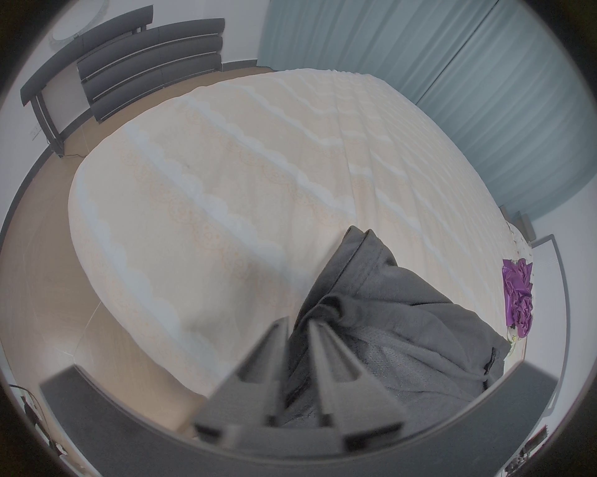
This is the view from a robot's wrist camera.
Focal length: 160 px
The spot at (382, 116) — depth?
29.8 centimeters

The spot at (168, 272) — depth?
8.2 centimeters

The spot at (355, 191) — depth?
15.2 centimeters

